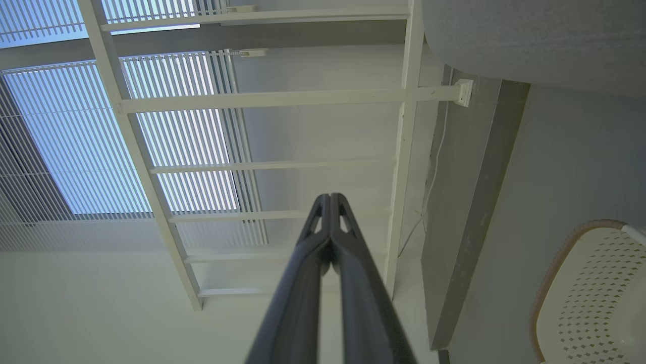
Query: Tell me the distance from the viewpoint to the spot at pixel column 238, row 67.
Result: 0.754 m
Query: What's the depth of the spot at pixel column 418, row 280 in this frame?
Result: 1.086 m
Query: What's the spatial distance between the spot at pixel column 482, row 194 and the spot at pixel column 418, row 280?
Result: 0.566 m
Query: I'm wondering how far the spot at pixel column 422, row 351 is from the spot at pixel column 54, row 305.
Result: 1.590 m
